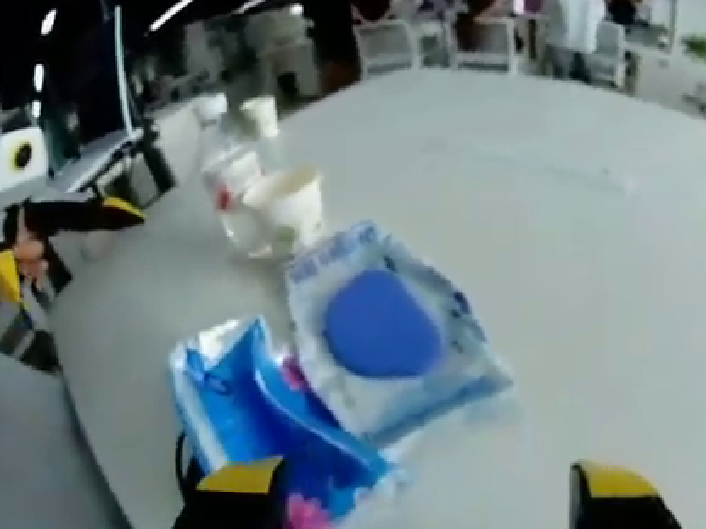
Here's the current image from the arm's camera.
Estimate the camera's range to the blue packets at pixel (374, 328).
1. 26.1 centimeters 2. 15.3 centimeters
1.
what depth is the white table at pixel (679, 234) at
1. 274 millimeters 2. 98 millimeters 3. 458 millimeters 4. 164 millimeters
1.
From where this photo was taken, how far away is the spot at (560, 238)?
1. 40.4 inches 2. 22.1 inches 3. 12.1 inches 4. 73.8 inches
3.
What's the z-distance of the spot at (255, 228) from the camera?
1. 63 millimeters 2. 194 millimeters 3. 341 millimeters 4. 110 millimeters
3.
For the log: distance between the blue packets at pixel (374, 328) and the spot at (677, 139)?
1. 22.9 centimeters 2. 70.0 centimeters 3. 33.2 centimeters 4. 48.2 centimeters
2.
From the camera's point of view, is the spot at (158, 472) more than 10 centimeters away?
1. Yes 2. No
1.
